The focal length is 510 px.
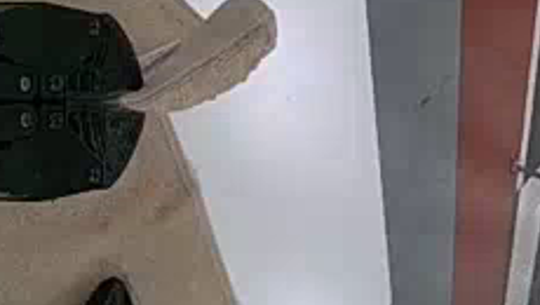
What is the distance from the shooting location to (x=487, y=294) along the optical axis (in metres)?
3.830

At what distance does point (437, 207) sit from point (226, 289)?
2.432 meters

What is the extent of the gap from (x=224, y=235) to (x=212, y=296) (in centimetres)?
6.1

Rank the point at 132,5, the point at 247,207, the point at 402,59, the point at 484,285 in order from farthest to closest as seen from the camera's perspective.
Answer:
the point at 484,285, the point at 402,59, the point at 247,207, the point at 132,5

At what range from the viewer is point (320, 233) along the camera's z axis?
618 millimetres

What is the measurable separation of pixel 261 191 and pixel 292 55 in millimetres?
141

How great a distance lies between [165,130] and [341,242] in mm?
325

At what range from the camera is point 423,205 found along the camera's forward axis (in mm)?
2638

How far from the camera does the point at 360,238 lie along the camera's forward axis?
68.6 centimetres

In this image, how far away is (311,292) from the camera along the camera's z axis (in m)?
0.649

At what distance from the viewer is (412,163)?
2406 mm

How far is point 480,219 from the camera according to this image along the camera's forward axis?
3242mm

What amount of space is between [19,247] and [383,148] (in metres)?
1.950

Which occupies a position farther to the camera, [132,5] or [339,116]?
[339,116]

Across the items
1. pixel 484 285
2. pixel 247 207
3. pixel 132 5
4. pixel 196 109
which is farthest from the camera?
pixel 484 285

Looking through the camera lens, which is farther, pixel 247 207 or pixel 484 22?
pixel 484 22

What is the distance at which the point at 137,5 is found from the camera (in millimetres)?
363

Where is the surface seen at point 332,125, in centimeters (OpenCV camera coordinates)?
(7.0, -3.0, 55.8)

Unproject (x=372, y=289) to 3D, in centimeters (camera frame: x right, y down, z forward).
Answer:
(15.2, 20.1, 76.3)

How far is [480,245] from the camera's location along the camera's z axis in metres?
3.386

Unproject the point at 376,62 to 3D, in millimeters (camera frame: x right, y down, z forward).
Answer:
(420, -355, 1944)

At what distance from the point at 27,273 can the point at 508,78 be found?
2.947 meters

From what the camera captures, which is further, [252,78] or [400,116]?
[400,116]
